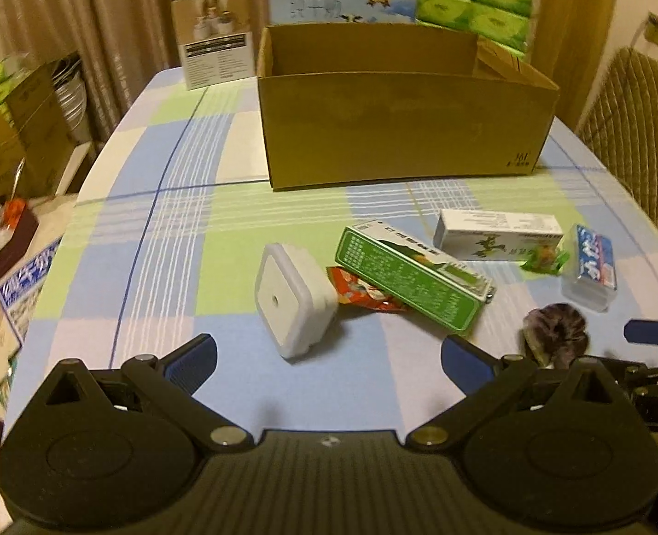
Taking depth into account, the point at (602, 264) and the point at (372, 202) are 24.6 centimetres apart.
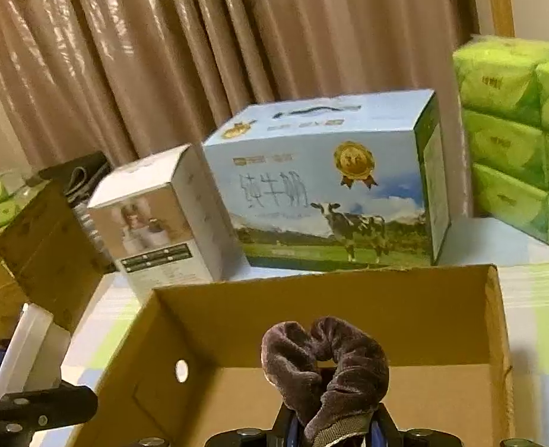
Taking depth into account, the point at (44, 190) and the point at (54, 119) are 57.9 centimetres apart.
